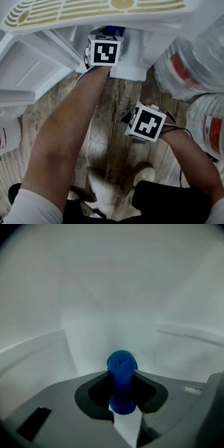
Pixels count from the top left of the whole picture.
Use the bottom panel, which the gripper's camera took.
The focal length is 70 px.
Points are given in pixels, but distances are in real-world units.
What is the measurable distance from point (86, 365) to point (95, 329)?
8.2 cm

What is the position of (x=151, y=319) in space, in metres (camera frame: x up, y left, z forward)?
(0.036, -0.082, 0.123)

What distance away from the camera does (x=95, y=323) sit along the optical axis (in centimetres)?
12.4

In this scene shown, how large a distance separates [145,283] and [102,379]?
0.617ft

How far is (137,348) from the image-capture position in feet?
0.45

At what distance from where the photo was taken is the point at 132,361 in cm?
9.4

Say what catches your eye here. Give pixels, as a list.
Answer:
- white water dispenser cabinet (112, 289)

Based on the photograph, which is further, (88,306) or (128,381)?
(88,306)

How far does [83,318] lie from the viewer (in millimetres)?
120

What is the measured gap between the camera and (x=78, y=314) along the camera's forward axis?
11.8 cm

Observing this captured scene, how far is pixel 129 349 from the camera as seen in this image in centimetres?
13.7

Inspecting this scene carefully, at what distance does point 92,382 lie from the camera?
6.4cm

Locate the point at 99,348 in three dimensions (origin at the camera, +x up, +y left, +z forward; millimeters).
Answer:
(-24, 26, 133)

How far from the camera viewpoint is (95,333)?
128 mm

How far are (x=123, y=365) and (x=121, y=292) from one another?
13.4cm

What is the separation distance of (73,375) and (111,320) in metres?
0.15

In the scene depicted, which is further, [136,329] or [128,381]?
[136,329]
